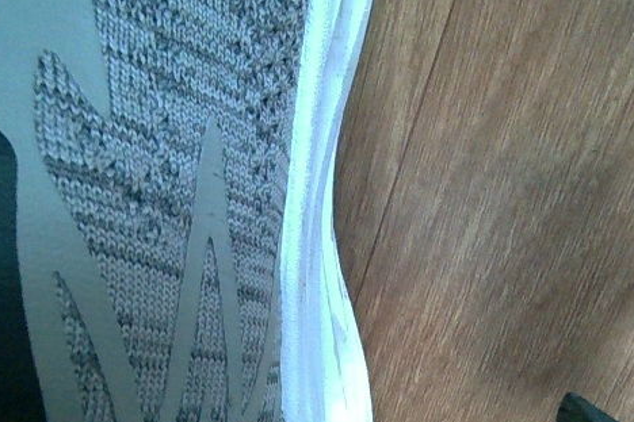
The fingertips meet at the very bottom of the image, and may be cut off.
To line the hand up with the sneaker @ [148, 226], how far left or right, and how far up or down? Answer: Left: 2.7 cm, up: 4.4 cm.
